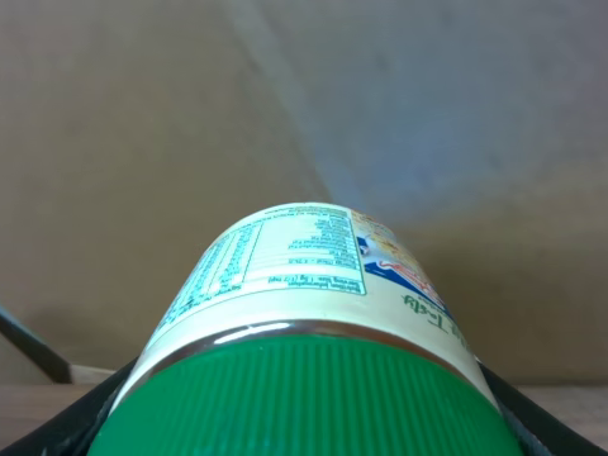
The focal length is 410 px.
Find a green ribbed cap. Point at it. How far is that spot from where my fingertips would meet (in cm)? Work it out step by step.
Where the fingertips would meet: at (311, 377), depth ≈ 9.5 cm
Green ribbed cap: at (285, 394), depth ≈ 5.5 cm
Forward = object depth - fingertip depth = 5.5 - 9.5 = -4.0 cm
Right of the fingertips ≈ -0.3 cm
Down from the fingertips ≈ -1.2 cm
Straight-line distance = √(forward² + right² + down²) = √((-4.0)² + (-0.3)² + (-1.2)²) = 4.2 cm
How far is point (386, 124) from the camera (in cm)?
16.9
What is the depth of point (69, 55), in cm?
21.9
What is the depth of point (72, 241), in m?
0.338
